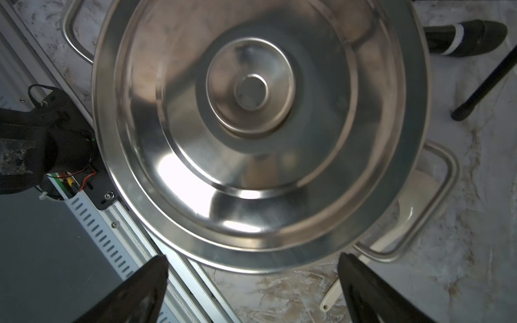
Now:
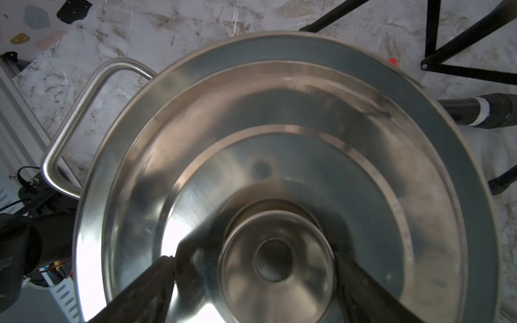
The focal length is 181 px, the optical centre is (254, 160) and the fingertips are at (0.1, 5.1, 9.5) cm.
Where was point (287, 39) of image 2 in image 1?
out of view
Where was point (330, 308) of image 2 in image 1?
[295, 111]
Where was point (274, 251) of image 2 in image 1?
[251, 89]
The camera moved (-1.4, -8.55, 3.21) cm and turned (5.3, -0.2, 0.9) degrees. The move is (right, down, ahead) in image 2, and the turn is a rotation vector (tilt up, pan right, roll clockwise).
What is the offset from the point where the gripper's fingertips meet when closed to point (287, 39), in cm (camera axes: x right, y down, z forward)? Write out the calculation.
Match in image 1: out of view, so can't triangulate
Estimated depth ≈ 10.6 cm
Right of the camera ≈ 1.9 cm
Down from the camera ≈ -6.6 cm
Offset = (right, down, depth) − fingertips = (1.9, -6.6, 10.6) − (0.1, 5.1, 9.5) = (1.8, -11.7, 1.1) cm
Would closing now pinch that exact spot? no
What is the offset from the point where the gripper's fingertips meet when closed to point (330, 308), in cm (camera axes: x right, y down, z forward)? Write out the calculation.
Match in image 1: (295, 111)
Lens distortion: small
Corrected for the turn = (295, 111) rotated by (-5.3, 0.2, -0.9) degrees = (294, 128)
Disparity in y = 128 − 308 = -180 px
Pixels from centre = 128 − 160 = -32 px
Depth = (focal length × move down − pixels from centre × move ahead) / disparity = (181 × (-8.55) − (-32) × 3.21) / (-180) = (-1547.55 − (-102.72)) / (-180) = -1444.83 / (-180) = 8.0 cm
Right of the camera ≈ 3.4 cm
Down from the camera ≈ 6.1 cm
Offset = (right, down, depth) − fingertips = (3.4, 6.1, 8.0) − (0.1, 5.1, 9.5) = (3.3, 1.0, -1.5) cm
Would closing now pinch that exact spot? maybe
